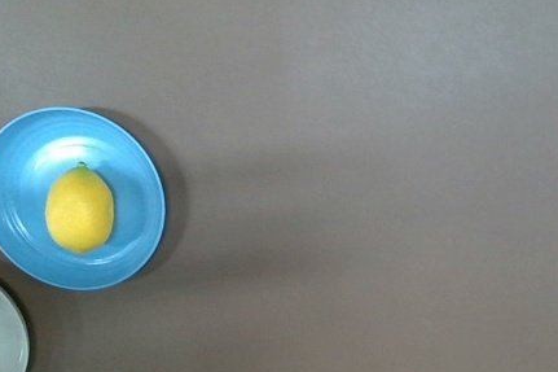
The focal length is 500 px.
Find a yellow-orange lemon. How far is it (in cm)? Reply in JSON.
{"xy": [80, 209], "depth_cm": 49.1}
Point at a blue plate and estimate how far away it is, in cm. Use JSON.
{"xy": [136, 189], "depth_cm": 53.6}
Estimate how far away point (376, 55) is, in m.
0.511
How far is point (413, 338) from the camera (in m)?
0.588
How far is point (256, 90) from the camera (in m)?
0.520
